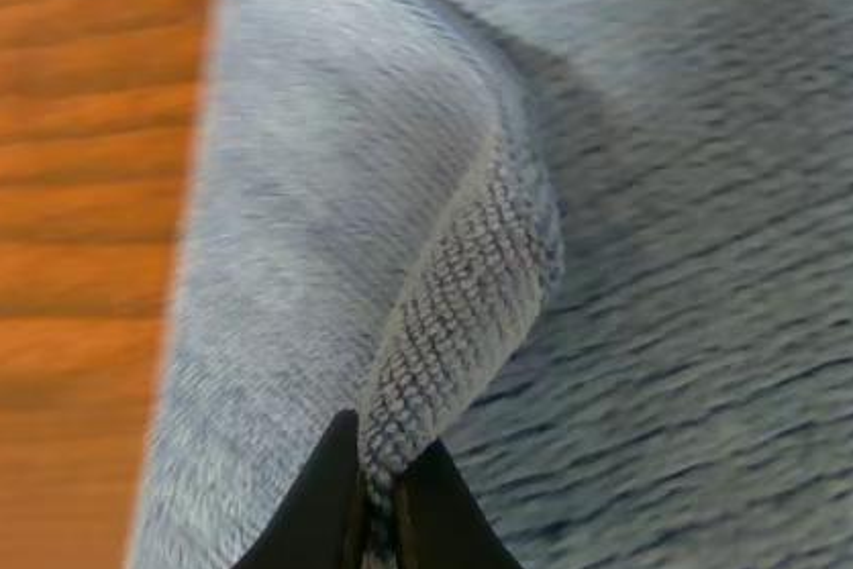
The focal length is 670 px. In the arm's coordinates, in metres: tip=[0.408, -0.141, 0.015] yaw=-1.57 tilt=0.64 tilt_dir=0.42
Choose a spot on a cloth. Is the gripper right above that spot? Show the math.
Cloth: at (709, 19)
Spot straight below the gripper: (401, 422)
Offset right in the image ~ 0.050 m
Offset up in the image ~ 0.065 m
Image right, in the arm's axes = (cos(yaw), sin(yaw)) = (cos(-1.57), sin(-1.57)) = (0.001, -1.000)
Image up, in the arm's axes = (-sin(yaw), cos(yaw)) = (1.000, 0.001)
Move = offset right * image right + offset up * image up = 0.050 * (0.001, -1.000) + 0.065 * (1.000, 0.001) = (0.065, -0.050) m
New position = tip + move = (0.408, -0.141) + (0.065, -0.050) = (0.473, -0.191) m
Length of the move = sqrt(0.065**2 + (-0.050)**2) = 0.082 m
Lined up (within 0.02 m)? 0.082 >= 0.02, so no
